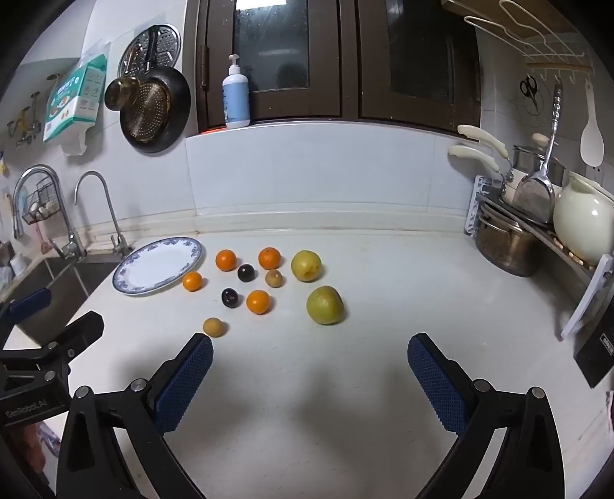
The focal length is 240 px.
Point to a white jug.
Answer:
(583, 219)

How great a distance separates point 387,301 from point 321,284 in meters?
0.110

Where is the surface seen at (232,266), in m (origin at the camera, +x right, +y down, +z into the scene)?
(-0.142, 0.005, 0.418)

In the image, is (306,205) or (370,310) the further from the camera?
(306,205)

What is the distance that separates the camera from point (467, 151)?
402 mm

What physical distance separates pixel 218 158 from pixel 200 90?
0.697 ft

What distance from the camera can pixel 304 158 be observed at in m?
0.488

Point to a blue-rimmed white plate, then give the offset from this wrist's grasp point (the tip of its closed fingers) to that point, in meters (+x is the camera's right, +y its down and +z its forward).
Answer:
(158, 265), offset (-0.328, -0.034, 0.307)

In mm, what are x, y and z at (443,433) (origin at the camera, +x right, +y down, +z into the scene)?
(135, 172, 165)

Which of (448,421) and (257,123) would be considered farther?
(257,123)

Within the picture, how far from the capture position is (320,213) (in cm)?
54.5

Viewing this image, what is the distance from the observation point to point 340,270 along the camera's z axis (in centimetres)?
41.9

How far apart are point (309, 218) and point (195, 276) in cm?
29.6

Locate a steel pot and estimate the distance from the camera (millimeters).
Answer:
(507, 246), 376 millimeters

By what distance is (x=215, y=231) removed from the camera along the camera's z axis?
0.571 metres

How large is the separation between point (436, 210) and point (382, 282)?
1.007 ft

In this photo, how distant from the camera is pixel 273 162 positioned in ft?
1.619

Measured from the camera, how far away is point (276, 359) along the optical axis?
0.264 metres

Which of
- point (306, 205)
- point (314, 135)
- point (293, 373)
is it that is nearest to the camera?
point (293, 373)

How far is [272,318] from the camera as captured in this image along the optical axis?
0.323 meters
